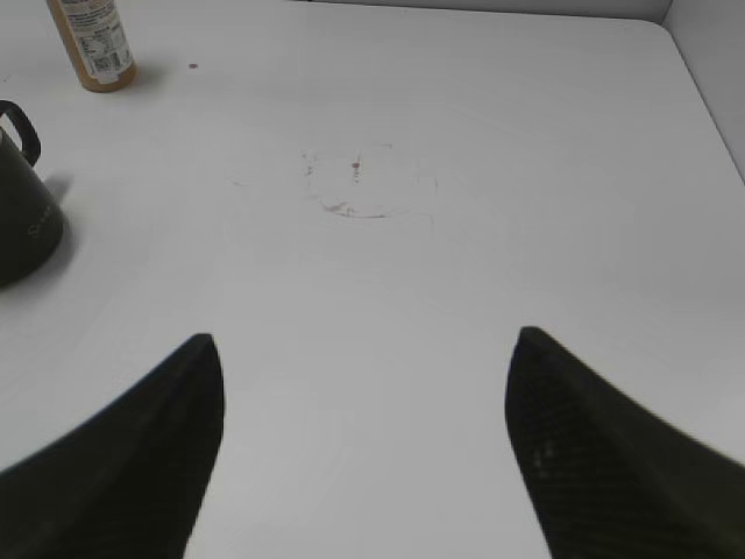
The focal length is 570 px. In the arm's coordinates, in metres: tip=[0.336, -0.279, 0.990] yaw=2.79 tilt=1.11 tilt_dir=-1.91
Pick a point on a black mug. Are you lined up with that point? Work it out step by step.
Black mug: at (23, 214)
Spot straight below the gripper: below the image
Gap right in the image ≈ -0.218 m
Gap up in the image ≈ 0.199 m
Image right, in the arm's axes = (cos(yaw), sin(yaw)) = (cos(2.79), sin(2.79)) = (-0.939, 0.344)
Image up, in the arm's axes = (-sin(yaw), cos(yaw)) = (-0.344, -0.939)
Move = gap right × image right + gap up × image up = -0.218 × (-0.939, 0.344) + 0.199 × (-0.344, -0.939) = (0.136, -0.262) m
Target = tip + move = (0.336, -0.279) + (0.136, -0.262) = (0.472, -0.541) m
Length of the move = √(0.136² + (-0.262)²) = 0.295 m
Lined up (within 0.02 m)? 0.295 ≥ 0.02, so no
